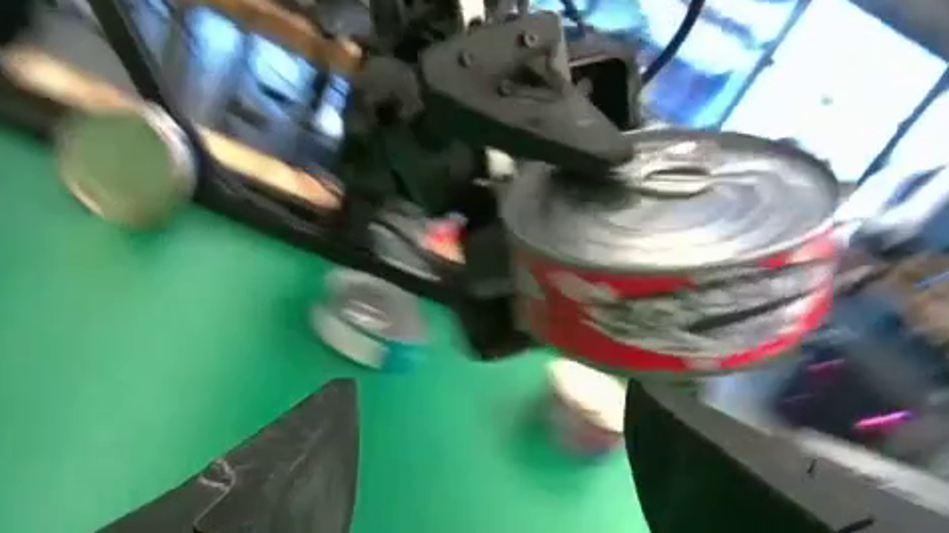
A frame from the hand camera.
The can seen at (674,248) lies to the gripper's right.
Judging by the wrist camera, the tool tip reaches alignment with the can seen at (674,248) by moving up.
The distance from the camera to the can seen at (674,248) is 16.1 cm.
